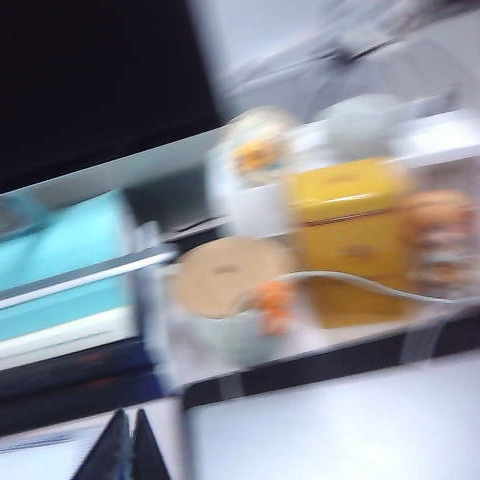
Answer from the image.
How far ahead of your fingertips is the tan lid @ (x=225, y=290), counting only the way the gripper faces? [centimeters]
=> I'd say 23.7 cm.
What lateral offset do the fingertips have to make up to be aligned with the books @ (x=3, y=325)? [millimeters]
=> It's 149 mm left.
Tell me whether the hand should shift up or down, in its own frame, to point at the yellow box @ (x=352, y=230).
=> You'd move down.
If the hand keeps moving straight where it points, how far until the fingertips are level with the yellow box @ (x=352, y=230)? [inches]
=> About 9.8 in, forward only.
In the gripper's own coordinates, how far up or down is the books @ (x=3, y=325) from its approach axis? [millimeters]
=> Shift 194 mm down.
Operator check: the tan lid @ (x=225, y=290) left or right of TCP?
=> Easy: right.
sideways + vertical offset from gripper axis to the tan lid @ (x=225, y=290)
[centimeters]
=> You'd move 4.4 cm right and 15.2 cm down.
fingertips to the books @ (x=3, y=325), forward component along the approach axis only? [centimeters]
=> 23.8 cm more.
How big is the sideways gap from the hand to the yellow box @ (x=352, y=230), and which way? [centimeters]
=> For the yellow box @ (x=352, y=230): 14.2 cm right.
